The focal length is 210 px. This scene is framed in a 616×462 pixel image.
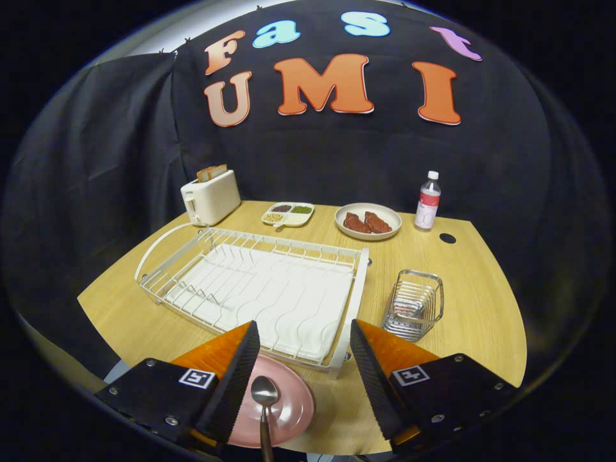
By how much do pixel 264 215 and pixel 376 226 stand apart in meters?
0.342

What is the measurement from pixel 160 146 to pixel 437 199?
1.175 meters

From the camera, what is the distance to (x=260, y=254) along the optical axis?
46.4cm

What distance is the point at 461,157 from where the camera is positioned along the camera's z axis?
510 millimetres

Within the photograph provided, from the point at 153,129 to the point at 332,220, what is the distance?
98.7 cm

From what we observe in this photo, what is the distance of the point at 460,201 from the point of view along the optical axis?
591 millimetres

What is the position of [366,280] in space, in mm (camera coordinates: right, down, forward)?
(111, 107, 376)

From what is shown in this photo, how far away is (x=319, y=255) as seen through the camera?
0.454 metres

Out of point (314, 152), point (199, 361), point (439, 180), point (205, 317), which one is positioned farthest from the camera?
point (314, 152)

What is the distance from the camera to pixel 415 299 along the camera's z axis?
28.3cm

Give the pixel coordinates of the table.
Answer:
(476, 320)

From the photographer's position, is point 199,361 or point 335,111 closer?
point 199,361

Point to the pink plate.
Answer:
[287,410]

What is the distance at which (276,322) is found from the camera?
29.6cm

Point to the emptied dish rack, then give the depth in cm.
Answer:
(258, 289), 36.6 cm

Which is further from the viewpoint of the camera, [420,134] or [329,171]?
[329,171]

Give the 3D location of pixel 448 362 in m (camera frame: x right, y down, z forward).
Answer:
(0.066, 0.068, 0.060)

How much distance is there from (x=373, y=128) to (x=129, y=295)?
2.880ft

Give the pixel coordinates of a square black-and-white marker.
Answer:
(197, 378)

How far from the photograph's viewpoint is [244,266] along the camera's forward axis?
0.428 metres

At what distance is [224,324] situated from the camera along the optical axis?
0.956 feet
